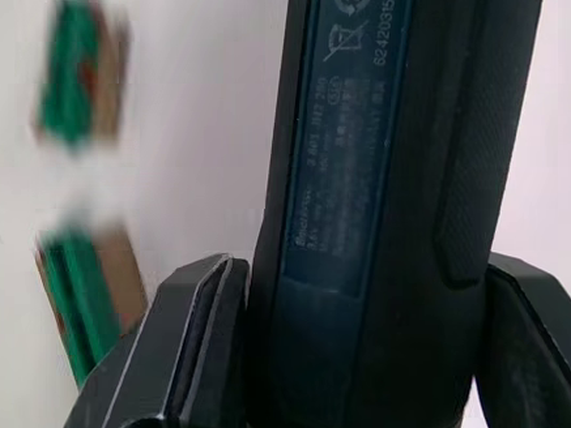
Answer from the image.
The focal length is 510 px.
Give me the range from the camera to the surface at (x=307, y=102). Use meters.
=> Depth: 0.070 meters.
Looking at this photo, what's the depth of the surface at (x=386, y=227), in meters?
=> Looks like 0.067 meters.
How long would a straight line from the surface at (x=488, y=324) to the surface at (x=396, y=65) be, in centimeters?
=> roughly 4.4 centimeters
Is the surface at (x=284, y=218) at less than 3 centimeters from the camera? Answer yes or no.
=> No
